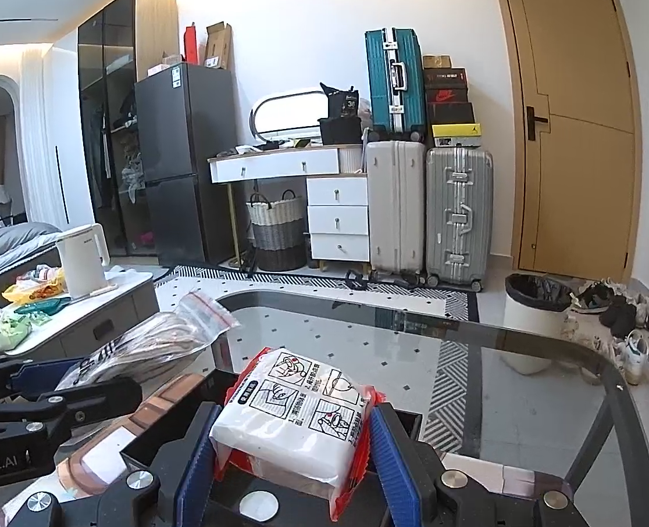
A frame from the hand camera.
So which is further, pixel (x=502, y=510) or pixel (x=189, y=129)?
(A) pixel (x=189, y=129)
(B) pixel (x=502, y=510)
(A) pixel (x=189, y=129)

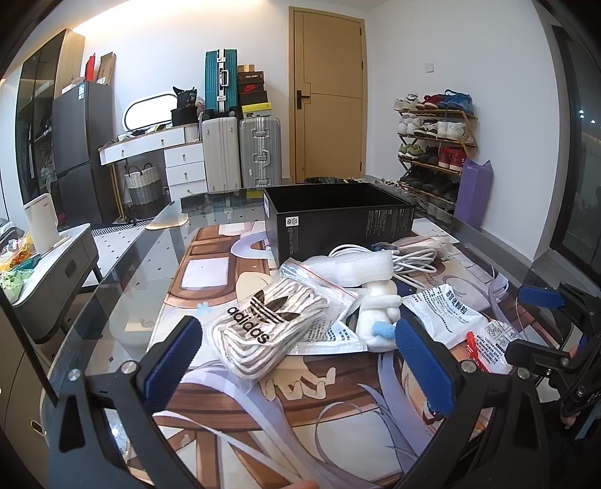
So which is further, pixel (x=269, y=240) or pixel (x=160, y=107)?
(A) pixel (x=160, y=107)
(B) pixel (x=269, y=240)
(A) pixel (x=160, y=107)

